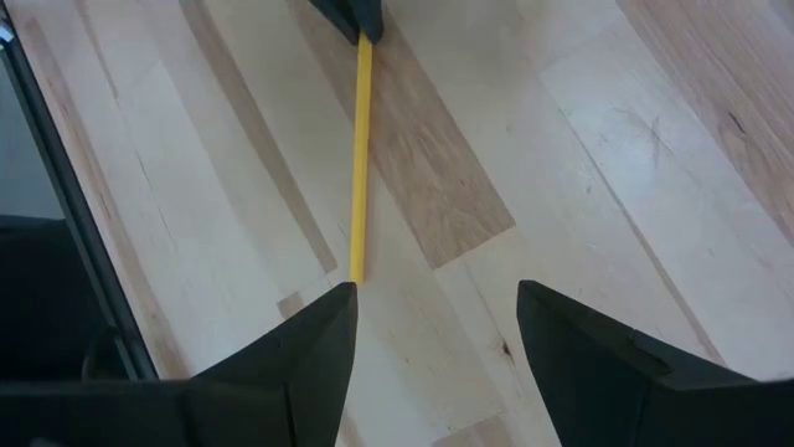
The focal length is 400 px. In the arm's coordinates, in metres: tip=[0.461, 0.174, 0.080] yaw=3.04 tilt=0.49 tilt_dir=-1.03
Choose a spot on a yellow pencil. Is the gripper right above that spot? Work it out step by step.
Yellow pencil: at (365, 47)
Where the gripper would land: (476, 270)
Error right in the picture ≈ -0.056 m
Error up in the picture ≈ 0.114 m
Picture right, in the arm's axes = (cos(yaw), sin(yaw)) = (cos(3.04), sin(3.04)) = (-0.995, 0.101)
Picture up, in the arm's axes = (-sin(yaw), cos(yaw)) = (-0.101, -0.995)
Move = error right × picture right + error up × picture up = -0.056 × (-0.995, 0.101) + 0.114 × (-0.101, -0.995) = (0.044, -0.119) m
Goal = tip + move = (0.461, 0.174) + (0.044, -0.119) = (0.505, 0.055) m
Length of the move = √(0.044² + (-0.119)²) = 0.127 m
Lined up (within 0.02 m)? 0.127 ≥ 0.02, so no
